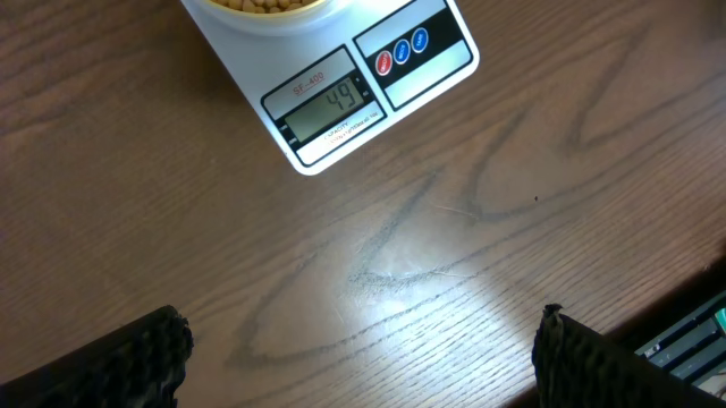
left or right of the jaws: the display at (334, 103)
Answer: left
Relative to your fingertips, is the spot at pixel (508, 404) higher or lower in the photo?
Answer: lower
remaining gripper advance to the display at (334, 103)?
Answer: 182 mm
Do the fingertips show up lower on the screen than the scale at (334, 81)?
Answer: yes
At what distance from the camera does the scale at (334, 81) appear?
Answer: 244 mm
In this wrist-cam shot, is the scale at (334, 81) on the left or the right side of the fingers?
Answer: left
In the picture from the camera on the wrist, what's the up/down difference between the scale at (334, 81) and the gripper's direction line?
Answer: 38 mm up
